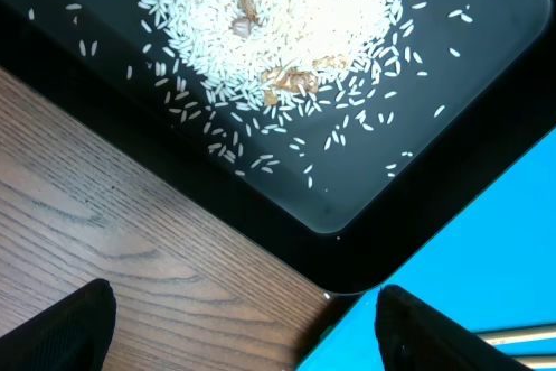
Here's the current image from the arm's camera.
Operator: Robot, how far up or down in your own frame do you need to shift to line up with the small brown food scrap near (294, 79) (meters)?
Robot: Roughly 0.034m up.
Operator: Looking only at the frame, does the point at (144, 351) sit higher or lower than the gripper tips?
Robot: In the frame, the point at (144, 351) appears lower than the gripper tips.
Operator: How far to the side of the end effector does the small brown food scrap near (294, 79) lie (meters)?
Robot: 0.024m right or so.
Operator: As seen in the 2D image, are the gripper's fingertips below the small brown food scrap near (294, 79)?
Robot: Yes.
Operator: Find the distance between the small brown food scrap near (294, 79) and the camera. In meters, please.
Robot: Estimated at 0.179m.
